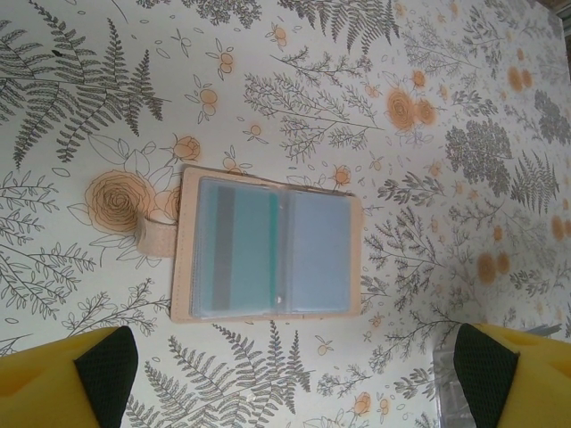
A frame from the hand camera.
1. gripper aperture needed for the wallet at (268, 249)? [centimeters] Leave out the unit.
10.4
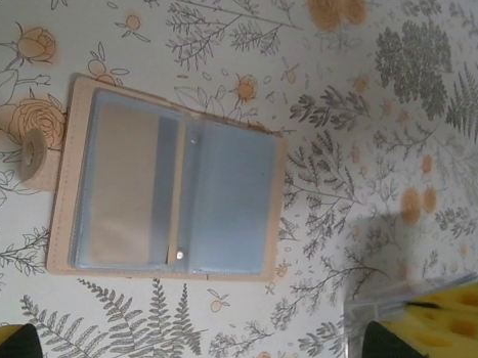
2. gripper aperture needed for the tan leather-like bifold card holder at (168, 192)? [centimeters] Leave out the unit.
10.2
